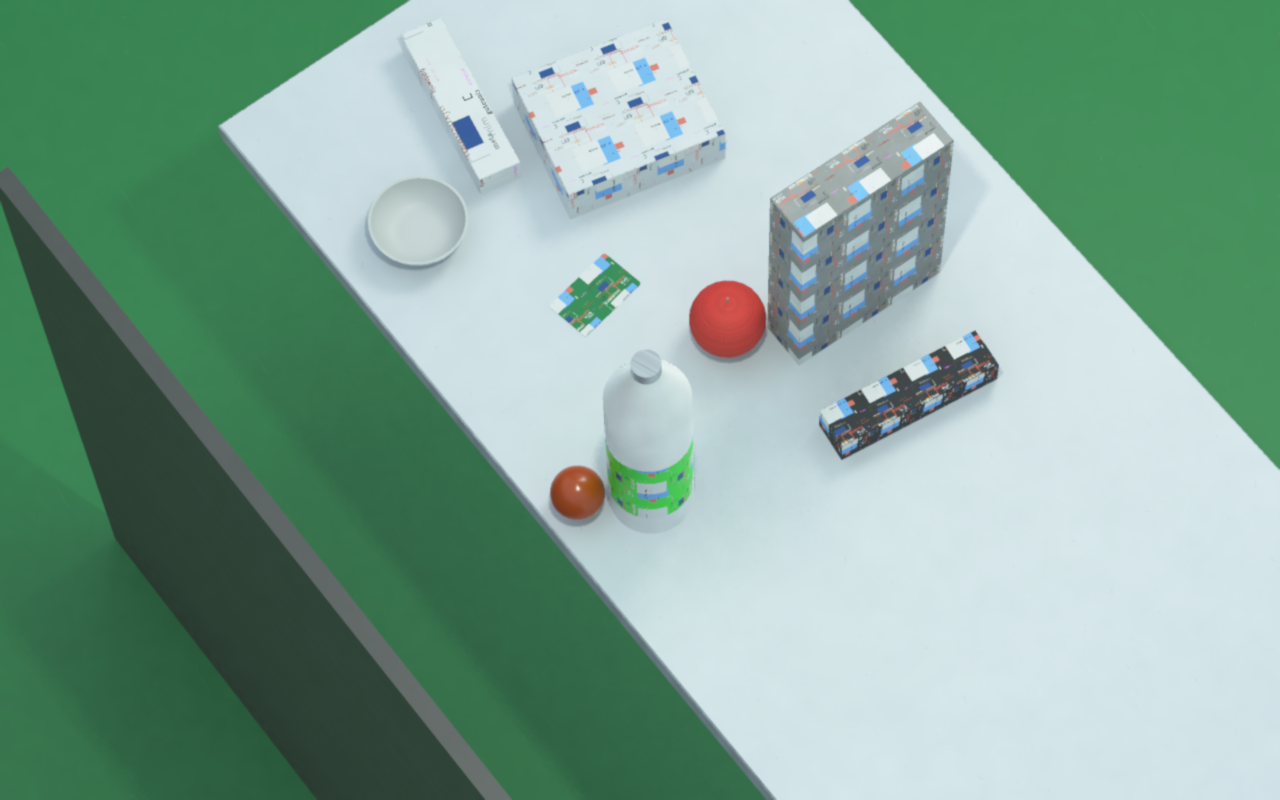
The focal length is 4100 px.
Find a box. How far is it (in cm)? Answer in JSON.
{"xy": [461, 106], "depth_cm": 438.0}
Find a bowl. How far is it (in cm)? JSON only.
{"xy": [418, 220], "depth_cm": 435.9}
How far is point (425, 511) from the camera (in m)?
5.075
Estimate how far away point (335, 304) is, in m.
5.199
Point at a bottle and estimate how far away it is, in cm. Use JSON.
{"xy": [649, 443], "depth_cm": 400.3}
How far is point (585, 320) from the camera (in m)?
4.308
